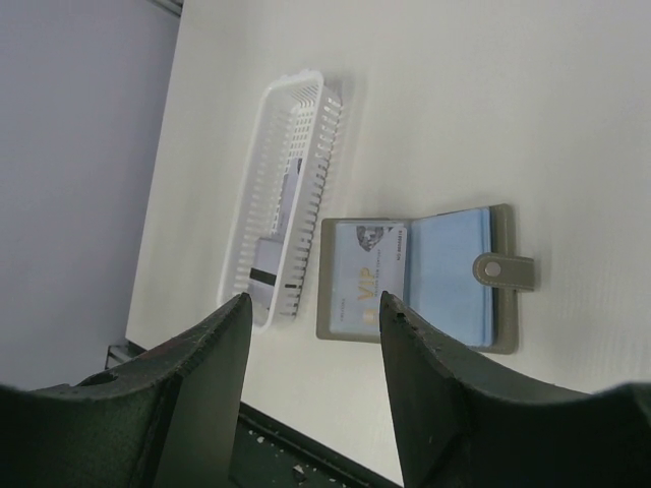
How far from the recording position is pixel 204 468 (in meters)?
0.087

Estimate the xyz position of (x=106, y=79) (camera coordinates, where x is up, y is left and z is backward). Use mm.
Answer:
(329, 430, -773)

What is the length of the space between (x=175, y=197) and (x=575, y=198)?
601 millimetres

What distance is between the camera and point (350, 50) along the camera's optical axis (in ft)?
1.398

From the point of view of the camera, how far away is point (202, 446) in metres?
0.085

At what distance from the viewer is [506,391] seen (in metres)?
0.064

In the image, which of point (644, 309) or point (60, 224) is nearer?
point (644, 309)

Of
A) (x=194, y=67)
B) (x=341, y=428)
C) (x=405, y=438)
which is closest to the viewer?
(x=405, y=438)

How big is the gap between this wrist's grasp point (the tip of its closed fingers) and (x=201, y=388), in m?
0.069

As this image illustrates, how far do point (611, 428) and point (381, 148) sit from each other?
0.354 metres

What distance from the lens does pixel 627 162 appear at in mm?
235

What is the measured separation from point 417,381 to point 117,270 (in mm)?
831

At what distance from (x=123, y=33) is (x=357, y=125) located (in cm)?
66.5

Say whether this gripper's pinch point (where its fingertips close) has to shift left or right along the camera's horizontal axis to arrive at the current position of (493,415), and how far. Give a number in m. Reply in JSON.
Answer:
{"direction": "right", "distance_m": 0.026}

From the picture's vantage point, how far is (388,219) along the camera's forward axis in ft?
1.101

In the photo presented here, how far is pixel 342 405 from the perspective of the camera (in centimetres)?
36.0

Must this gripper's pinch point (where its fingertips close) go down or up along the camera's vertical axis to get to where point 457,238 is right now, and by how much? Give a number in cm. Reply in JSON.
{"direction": "up", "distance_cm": 2.7}

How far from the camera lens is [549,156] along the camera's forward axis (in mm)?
267

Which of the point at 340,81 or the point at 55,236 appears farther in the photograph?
the point at 55,236

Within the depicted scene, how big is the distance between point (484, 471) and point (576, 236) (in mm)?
234

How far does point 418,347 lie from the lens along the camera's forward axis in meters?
0.093

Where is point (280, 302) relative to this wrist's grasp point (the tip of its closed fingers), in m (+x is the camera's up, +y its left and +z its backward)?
(-0.034, 0.041, -0.243)

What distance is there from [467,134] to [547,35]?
8.4 centimetres

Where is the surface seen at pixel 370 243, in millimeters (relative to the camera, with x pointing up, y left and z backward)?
(3, -38, -331)

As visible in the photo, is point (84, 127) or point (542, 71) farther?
point (84, 127)

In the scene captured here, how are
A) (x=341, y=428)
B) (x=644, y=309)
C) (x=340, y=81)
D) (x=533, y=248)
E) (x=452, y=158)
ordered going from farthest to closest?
(x=340, y=81) > (x=341, y=428) > (x=452, y=158) > (x=533, y=248) > (x=644, y=309)

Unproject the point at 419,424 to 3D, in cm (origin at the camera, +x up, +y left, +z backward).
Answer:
(-4.0, -2.1, -9.0)
